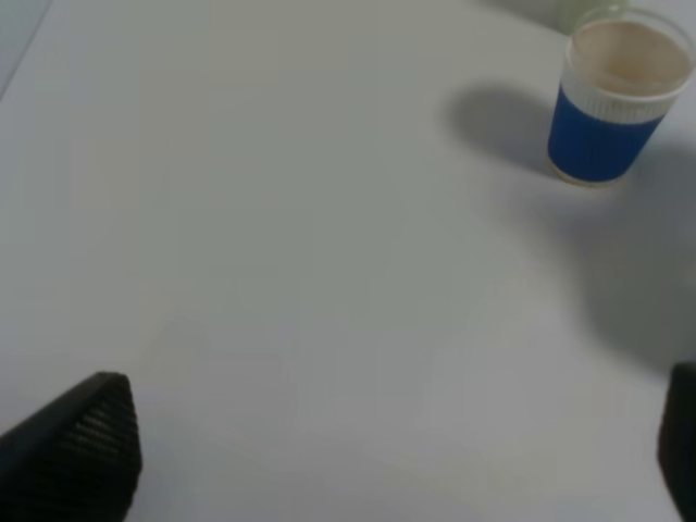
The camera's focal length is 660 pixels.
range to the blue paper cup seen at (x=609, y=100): 42.7 centimetres
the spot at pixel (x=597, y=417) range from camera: 37.8 centimetres
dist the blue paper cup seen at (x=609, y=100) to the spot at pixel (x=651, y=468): 22.4 centimetres
